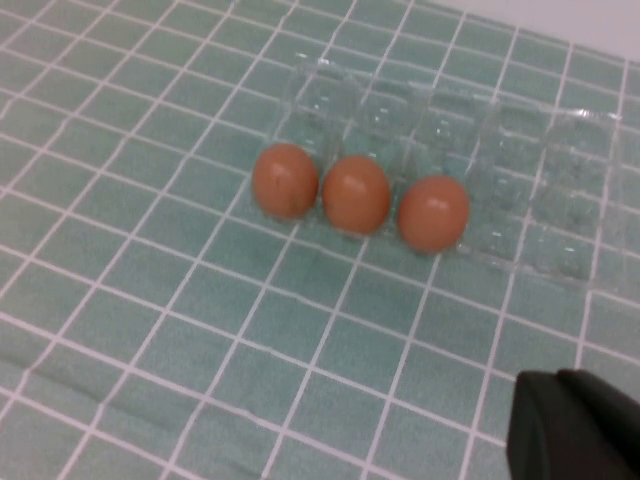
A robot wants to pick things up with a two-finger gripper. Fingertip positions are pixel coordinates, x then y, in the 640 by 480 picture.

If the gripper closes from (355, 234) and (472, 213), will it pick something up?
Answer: No

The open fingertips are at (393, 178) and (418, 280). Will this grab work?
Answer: No

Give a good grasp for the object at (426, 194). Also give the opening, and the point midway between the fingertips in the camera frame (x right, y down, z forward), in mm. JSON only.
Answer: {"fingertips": [[414, 178], [433, 280]], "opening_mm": 77, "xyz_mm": [65, -16, 374]}

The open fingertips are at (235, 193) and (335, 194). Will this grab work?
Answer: No

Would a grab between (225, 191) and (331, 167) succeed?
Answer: Yes

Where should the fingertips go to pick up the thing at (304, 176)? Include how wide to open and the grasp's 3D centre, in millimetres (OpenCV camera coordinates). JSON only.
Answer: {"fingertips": [[253, 240], [321, 154]], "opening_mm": 81, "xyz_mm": [-18, -36, 380]}

